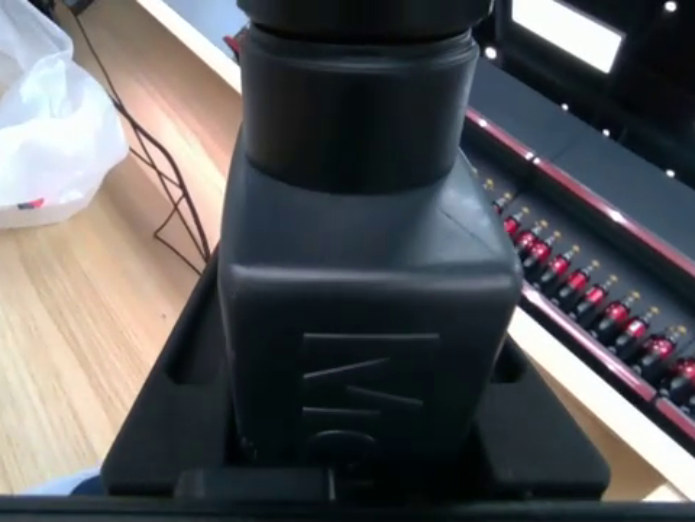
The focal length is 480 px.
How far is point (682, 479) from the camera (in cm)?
27.6
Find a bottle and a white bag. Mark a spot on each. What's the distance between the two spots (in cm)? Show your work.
Bottle: at (624, 345), depth ≈ 166.6 cm
White bag: at (16, 147), depth ≈ 22.6 cm
Difference in the image plane ≈ 134.0 cm
Depth difference = 166.6 - 22.6 = 144.0 cm
Distance = √(difference in the image plane² + depth difference²) = √(134.0² + 144.0²) = 196.7 cm
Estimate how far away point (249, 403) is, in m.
0.066
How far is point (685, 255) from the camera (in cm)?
166.1
